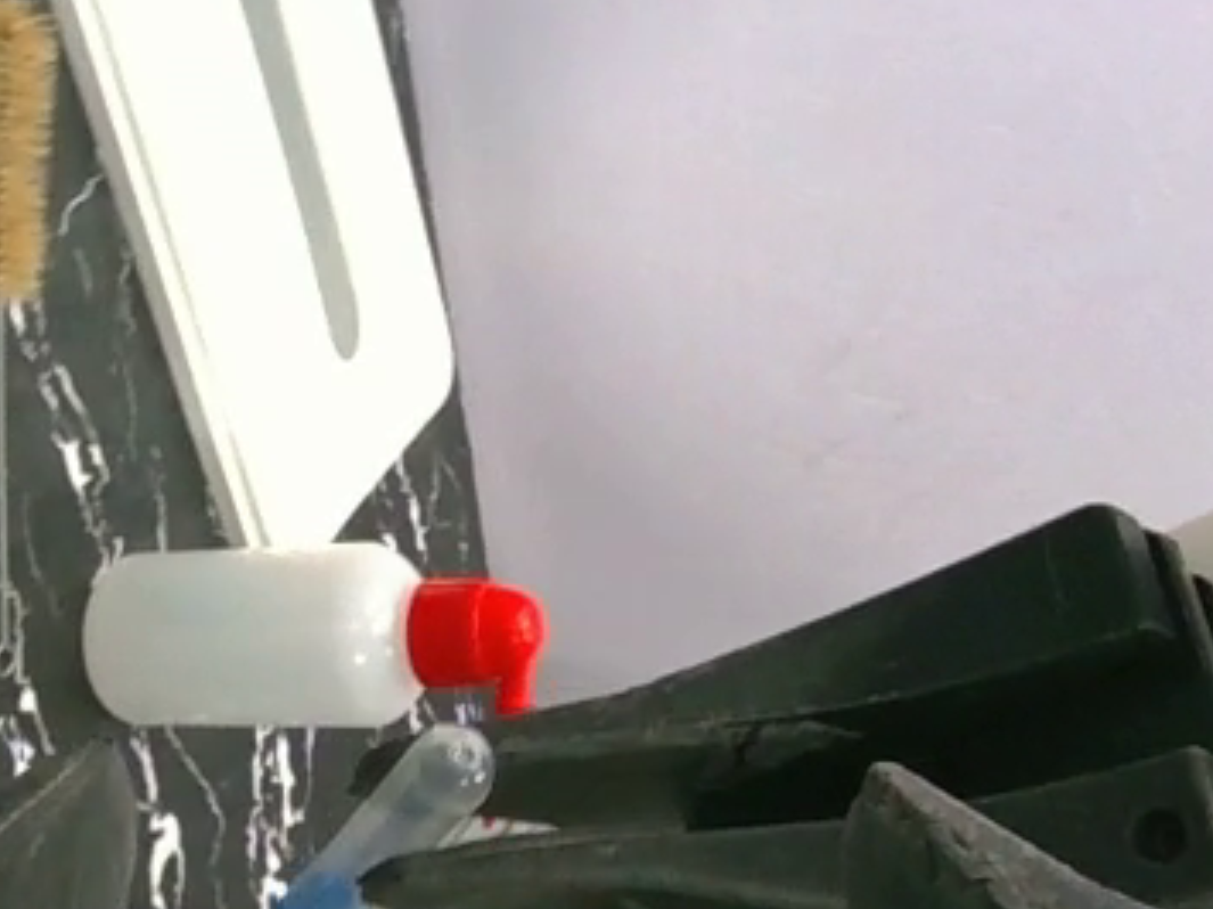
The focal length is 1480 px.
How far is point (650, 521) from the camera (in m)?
0.815
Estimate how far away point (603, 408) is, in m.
0.802
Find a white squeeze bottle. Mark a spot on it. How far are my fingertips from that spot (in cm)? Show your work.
Where the fingertips would meet: at (473, 761), depth ≈ 14.9 cm
White squeeze bottle: at (237, 637), depth ≈ 46.8 cm
Forward = object depth − fingertip depth = 46.8 − 14.9 = 31.9 cm
Right of the fingertips ≈ -8.0 cm
Down from the fingertips ≈ -0.1 cm
Total distance = √(forward² + right² + down²) = √(31.9² + (-8.0)² + (-0.1)²) = 32.9 cm
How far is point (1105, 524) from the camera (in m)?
0.221
